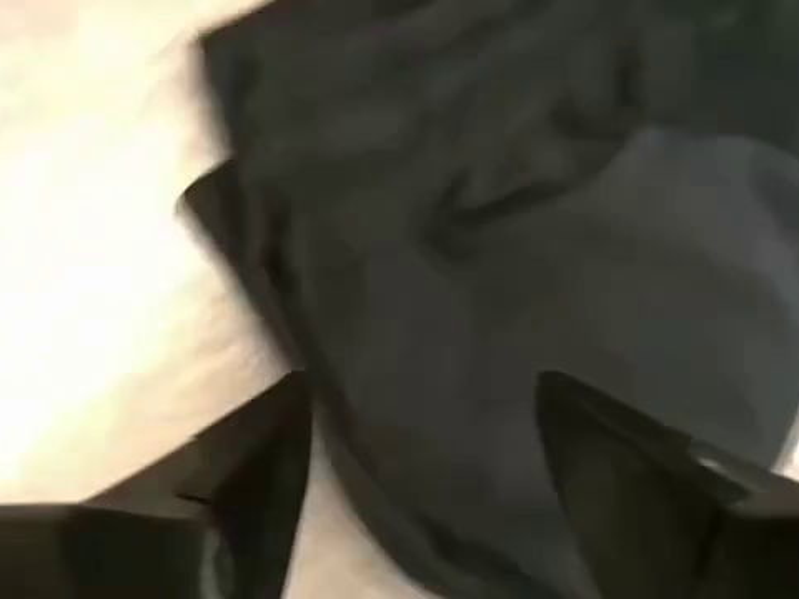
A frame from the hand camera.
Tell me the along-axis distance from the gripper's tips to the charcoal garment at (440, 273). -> Roughly 111 mm.
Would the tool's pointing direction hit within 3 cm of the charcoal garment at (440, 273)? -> yes
